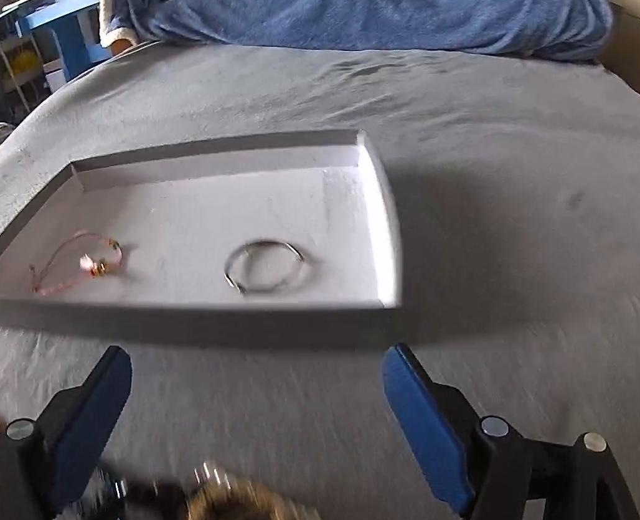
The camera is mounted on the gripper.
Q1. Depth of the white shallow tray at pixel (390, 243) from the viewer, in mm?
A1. Approximately 206 mm.

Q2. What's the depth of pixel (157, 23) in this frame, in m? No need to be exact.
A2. Around 0.81 m.

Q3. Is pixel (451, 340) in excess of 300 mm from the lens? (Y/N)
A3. N.

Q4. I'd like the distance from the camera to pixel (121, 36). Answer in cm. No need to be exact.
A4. Looks like 81 cm.

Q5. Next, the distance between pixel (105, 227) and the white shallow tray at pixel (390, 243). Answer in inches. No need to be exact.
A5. About 9 in.

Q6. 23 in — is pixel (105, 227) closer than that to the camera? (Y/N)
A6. Y.

